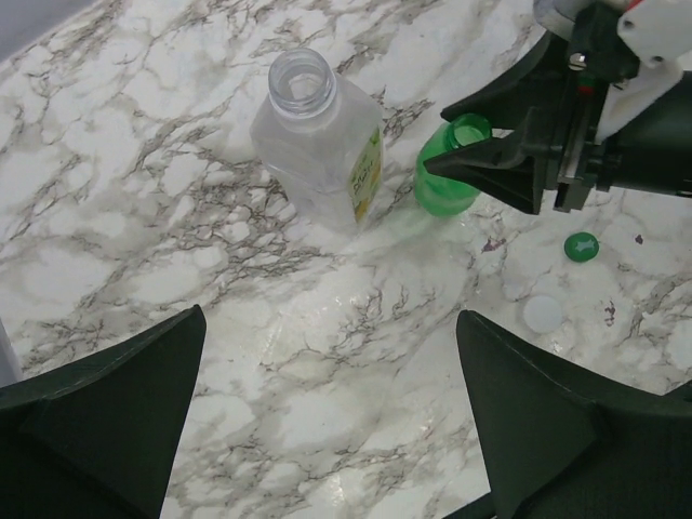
How far forward along the gripper's axis does the green cap at column 582, row 248 sit relative to the gripper's fingertips (inches)? Round it.
8
Which side would I find the green bottle on relative to my fingers, left or right?
right
Which side would I find the green cap at column 582, row 248 on relative to my fingers, left or right?
right
What's the forward offset of the green bottle from the fingertips along the tool axis (inches)? Round it.
7
